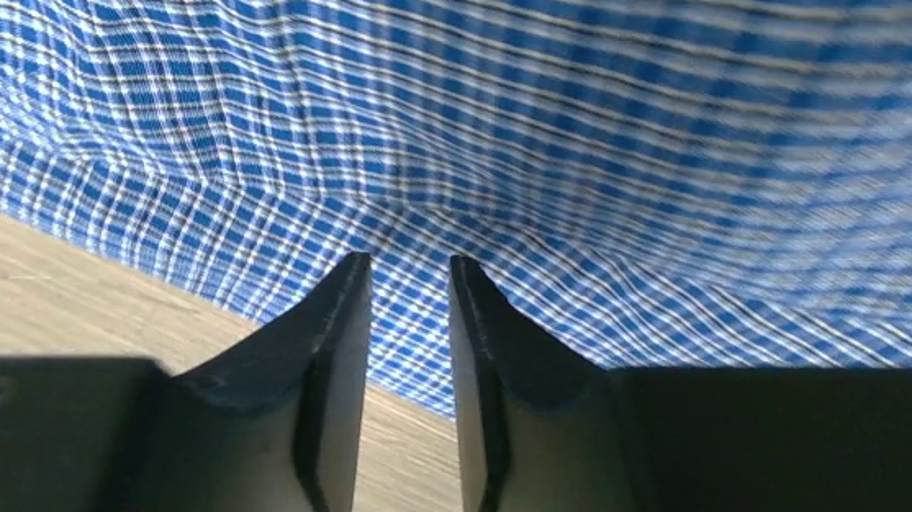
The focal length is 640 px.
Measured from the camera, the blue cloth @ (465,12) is 128mm away.
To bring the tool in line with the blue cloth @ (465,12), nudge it right.
